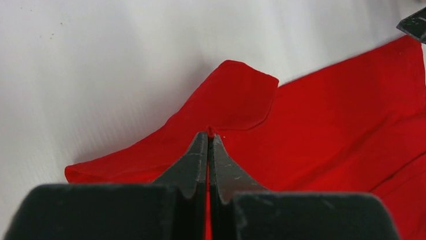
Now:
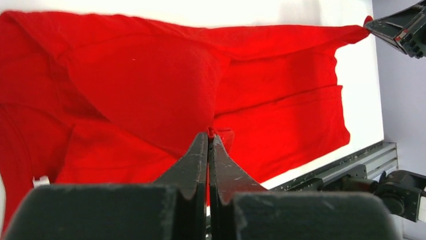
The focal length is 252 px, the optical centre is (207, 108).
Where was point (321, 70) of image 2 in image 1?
[411, 137]
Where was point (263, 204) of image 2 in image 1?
on the gripper
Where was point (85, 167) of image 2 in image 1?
out of view
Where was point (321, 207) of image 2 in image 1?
on the gripper
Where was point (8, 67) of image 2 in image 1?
out of view
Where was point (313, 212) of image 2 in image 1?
on the gripper
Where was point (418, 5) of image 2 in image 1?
out of view
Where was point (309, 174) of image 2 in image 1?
out of view
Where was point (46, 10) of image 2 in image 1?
hidden
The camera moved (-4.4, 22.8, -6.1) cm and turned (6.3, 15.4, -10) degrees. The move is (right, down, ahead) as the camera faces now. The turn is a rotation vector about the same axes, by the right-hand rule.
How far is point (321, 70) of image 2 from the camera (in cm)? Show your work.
Match in image 1: (411, 137)
Lens distortion: small
Corrected for the turn = (411, 137) rotated by (-6.3, -15.4, 10) degrees = (312, 184)
Parallax in y = 184 - 70 = 114 px
Pixels from centre = 184 - 108 = 76 px
Depth = (focal length * move down - pixels from centre * move ahead) / parallax = (252 * 22.8 - 76 * (-6.1)) / 114 = (5745.6 - (-463.6)) / 114 = 6209.2 / 114 = 54.5 cm
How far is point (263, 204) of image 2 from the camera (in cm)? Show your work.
Match in image 1: it moves with the camera, so can't triangulate
Depth ≈ 3.2 cm
